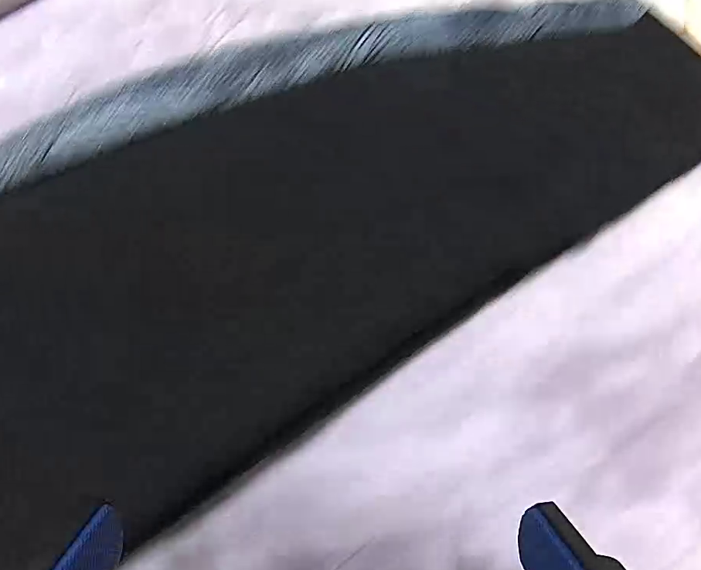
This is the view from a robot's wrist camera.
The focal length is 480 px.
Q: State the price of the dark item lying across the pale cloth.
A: Can't tell from the photo
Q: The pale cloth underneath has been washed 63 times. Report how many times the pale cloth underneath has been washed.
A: The pale cloth has been washed 63 times.
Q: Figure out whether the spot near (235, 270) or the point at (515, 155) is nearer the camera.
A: the spot near (235, 270)
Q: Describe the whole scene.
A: A large piece of black fabric with a grey-blue strip along its upper edge lies across a pale pinkish-lilac cloth surface. Two blue and black gripper tips show at the bottom edge, and the picture is somewhat blurry.
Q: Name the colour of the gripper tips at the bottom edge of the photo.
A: Blue and black
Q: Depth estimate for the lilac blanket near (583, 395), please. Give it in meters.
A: ~0.192 m
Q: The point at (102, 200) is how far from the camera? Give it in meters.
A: ~0.193 m
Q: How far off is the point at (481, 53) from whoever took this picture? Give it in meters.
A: ~0.259 m
